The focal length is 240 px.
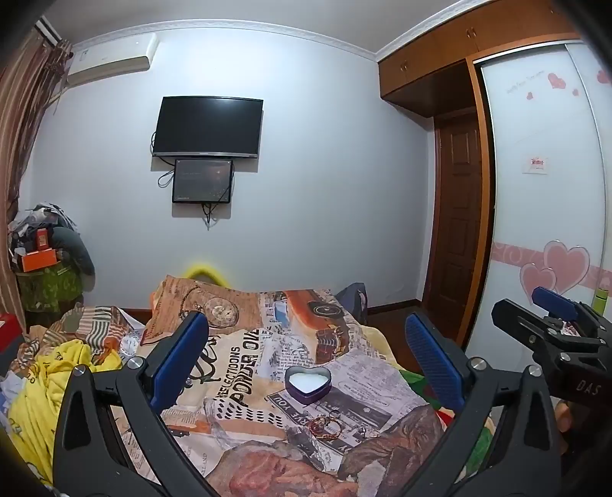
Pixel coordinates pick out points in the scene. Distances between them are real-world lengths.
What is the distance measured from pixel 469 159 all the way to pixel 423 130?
621mm

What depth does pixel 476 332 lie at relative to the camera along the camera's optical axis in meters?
1.03

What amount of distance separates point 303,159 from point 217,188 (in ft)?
2.11

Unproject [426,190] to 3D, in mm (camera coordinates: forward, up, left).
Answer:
(2103, 570, -1211)

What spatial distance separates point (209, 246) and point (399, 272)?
1.70 metres

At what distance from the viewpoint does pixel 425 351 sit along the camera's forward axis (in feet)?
0.28

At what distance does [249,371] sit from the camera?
0.45 m

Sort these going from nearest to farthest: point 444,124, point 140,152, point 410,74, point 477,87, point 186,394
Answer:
point 186,394 → point 477,87 → point 140,152 → point 410,74 → point 444,124

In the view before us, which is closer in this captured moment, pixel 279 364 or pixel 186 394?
pixel 186 394

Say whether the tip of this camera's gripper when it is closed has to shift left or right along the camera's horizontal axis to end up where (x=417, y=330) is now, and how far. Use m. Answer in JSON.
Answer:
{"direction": "right", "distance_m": 0.052}

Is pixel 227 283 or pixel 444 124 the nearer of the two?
pixel 227 283

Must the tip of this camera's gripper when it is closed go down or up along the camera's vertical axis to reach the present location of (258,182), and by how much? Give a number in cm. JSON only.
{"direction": "up", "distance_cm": 47.3}

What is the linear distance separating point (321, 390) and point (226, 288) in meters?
0.75

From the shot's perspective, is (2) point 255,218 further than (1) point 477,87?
Yes

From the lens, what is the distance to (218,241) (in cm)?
151.3

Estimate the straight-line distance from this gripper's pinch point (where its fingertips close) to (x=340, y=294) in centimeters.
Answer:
168.0

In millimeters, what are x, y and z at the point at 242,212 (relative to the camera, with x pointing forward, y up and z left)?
(1537, 230, 433)

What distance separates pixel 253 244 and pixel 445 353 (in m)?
1.59

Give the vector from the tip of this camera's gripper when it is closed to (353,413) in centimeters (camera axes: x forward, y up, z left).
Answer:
(21.8, -27.5, -8.7)

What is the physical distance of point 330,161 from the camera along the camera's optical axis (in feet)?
5.57

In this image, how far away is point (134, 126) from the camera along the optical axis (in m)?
1.14

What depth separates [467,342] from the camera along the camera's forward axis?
1.08m

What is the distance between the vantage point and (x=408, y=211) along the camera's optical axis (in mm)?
2049

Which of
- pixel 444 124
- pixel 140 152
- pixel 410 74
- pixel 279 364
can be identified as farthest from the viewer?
pixel 444 124

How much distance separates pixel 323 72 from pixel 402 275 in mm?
1999

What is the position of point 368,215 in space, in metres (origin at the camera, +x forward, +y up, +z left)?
(1.892, 0.256, -0.510)

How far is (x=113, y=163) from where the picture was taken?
1132 mm
